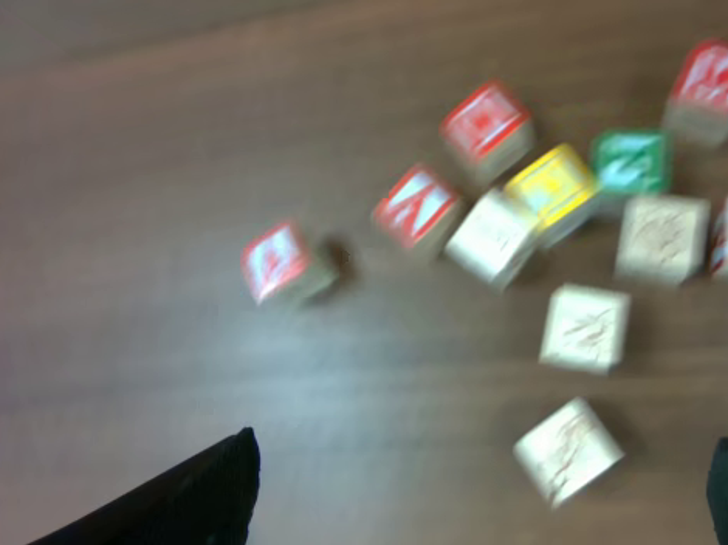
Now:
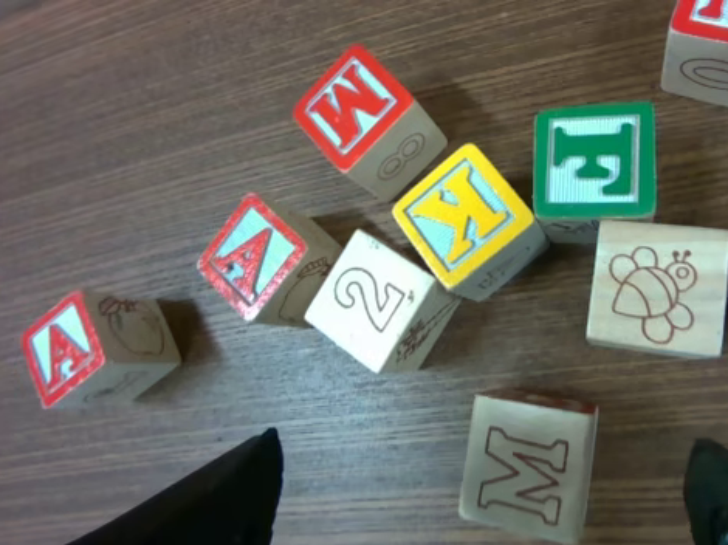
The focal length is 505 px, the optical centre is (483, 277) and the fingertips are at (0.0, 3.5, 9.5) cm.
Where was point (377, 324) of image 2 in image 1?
[497, 247]
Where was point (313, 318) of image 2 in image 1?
[459, 242]
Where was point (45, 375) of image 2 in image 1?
[257, 277]
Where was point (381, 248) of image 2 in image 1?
[503, 203]
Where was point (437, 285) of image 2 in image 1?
[535, 227]
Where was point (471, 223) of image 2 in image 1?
[560, 190]
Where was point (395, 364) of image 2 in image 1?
[504, 273]
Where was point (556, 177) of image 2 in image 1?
[612, 168]
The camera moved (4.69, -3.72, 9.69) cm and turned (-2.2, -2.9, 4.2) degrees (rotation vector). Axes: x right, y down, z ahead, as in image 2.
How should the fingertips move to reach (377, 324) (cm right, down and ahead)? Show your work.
Same point in image 1: (497, 247)
Lens distortion: small
Without the rotation = (497, 247) rotated by (2.2, 2.9, -4.2) degrees = (520, 226)
Parallax in x = 520 - 377 = 143 px
Pixels from centre = 520 - 483 = 37 px
Depth = (focal length * move right - pixels from centre * move ahead) / parallax = (505 * 4.69 - 37 * 9.69) / 143 = (2368.45 - 358.53) / 143 = 2009.92 / 143 = 14.1 cm
Right of the camera = (x - centre x) * depth / focal length = (377 - 483) * 14.1 / 505 = -3.0 cm
Down from the camera = (y - centre y) * depth / focal length = (324 - 277) * 14.1 / 505 = 1.3 cm
Offset = (right, down, depth) - fingertips = (-3.0, 1.3, 14.1) - (0.0, 3.5, 9.5) = (-3.0, -2.2, 4.6) cm
Would closing now pinch that exact spot? no
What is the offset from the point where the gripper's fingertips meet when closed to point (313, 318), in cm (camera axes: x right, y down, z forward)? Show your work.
Same point in image 1: (459, 242)
Lens distortion: small
Without the rotation = (459, 242) rotated by (2.2, 2.9, -4.2) degrees = (481, 223)
Parallax in x = 481 - 313 = 168 px
Pixels from centre = 481 - 483 = -2 px
Depth = (focal length * move right - pixels from centre * move ahead) / parallax = (505 * 4.69 - (-2) * 9.69) / 168 = (2368.45 - (-19.38)) / 168 = 2387.83 / 168 = 14.2 cm
Right of the camera = (x - centre x) * depth / focal length = (313 - 483) * 14.2 / 505 = -4.8 cm
Down from the camera = (y - centre y) * depth / focal length = (318 - 277) * 14.2 / 505 = 1.2 cm
Offset = (right, down, depth) - fingertips = (-4.8, 1.2, 14.2) - (0.0, 3.5, 9.5) = (-4.8, -2.3, 4.7) cm
Would closing now pinch that exact spot? no
